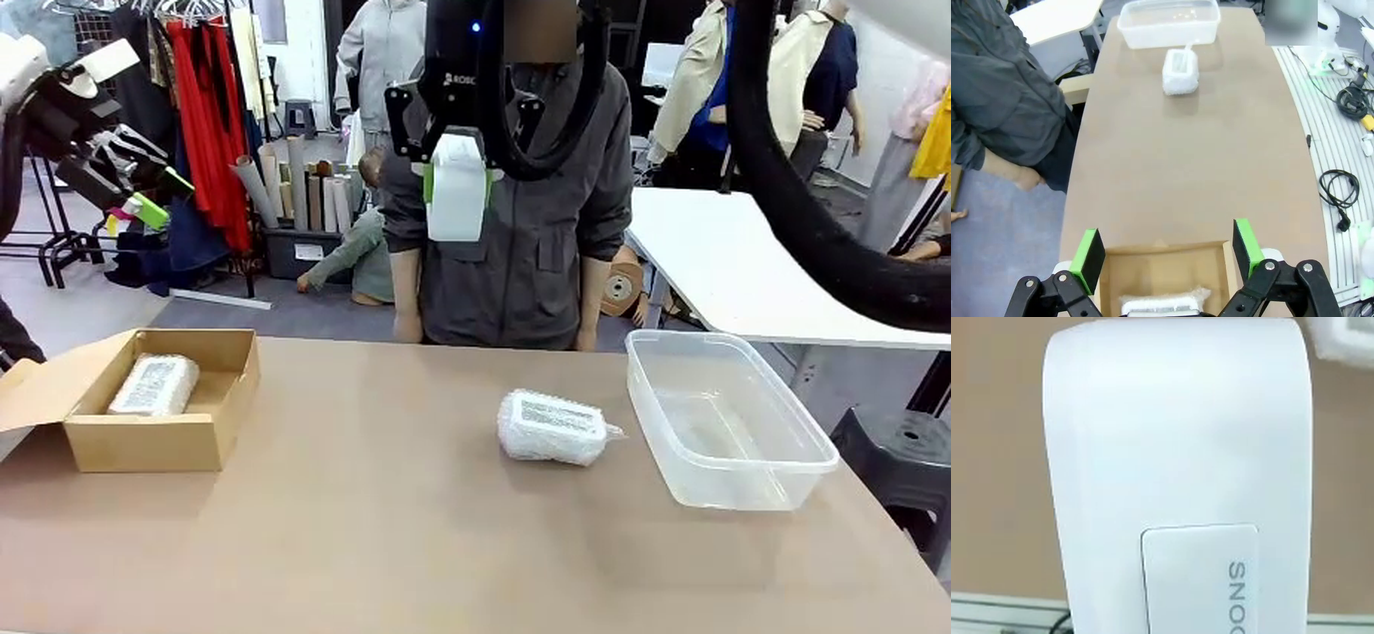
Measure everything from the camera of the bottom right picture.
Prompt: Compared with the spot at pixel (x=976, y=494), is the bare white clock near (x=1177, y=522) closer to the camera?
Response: Yes.

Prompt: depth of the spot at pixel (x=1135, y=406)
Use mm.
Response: In this image, the depth of the spot at pixel (x=1135, y=406) is roughly 88 mm.

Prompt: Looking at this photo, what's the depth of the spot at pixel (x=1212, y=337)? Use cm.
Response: In this image, the depth of the spot at pixel (x=1212, y=337) is roughly 9.1 cm.

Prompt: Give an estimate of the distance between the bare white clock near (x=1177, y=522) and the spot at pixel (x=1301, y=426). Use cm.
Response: The direct distance between the bare white clock near (x=1177, y=522) and the spot at pixel (x=1301, y=426) works out to 2.6 cm.

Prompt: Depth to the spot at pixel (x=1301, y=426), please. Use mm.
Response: The estimated depth of the spot at pixel (x=1301, y=426) from the camera is 89 mm.

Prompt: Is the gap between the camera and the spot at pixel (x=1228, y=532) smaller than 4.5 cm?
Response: No.

